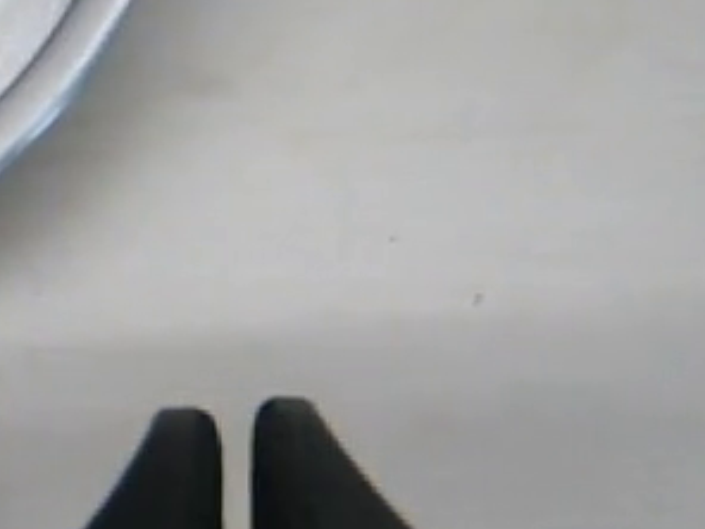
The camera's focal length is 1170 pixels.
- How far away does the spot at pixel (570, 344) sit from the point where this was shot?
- 21.6 cm, roughly.
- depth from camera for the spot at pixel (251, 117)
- That's 21.2 cm.
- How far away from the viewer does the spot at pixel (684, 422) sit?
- Somewhere near 21.7 cm.
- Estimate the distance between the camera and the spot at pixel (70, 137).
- Maybe 20.8 cm.
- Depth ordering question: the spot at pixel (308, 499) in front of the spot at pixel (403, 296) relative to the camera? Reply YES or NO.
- YES
